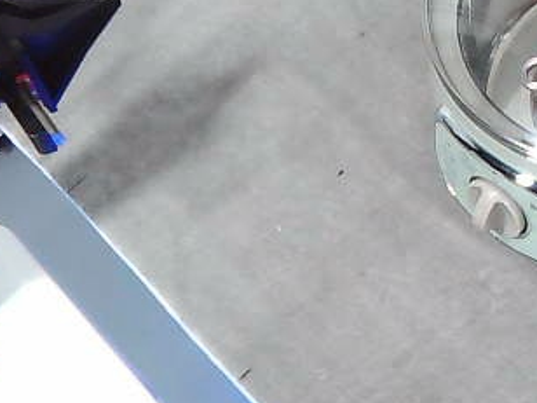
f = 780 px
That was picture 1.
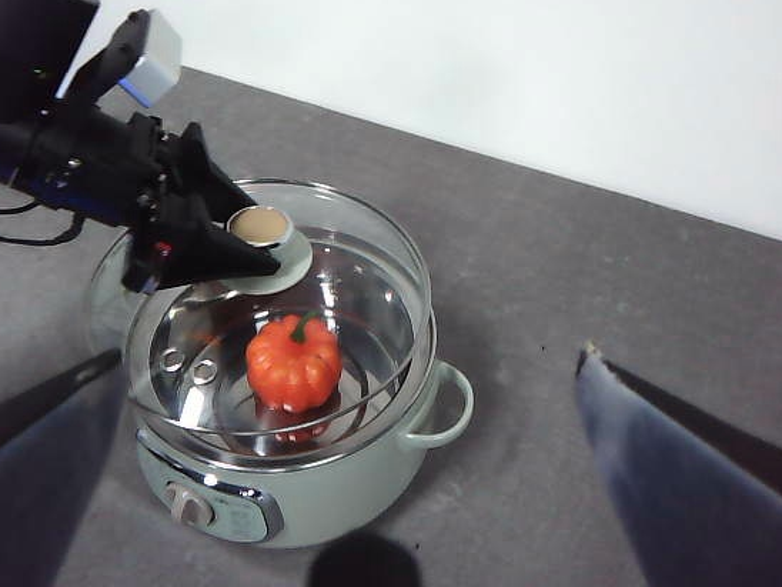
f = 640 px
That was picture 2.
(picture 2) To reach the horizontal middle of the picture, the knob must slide right.
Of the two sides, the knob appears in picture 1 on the right.
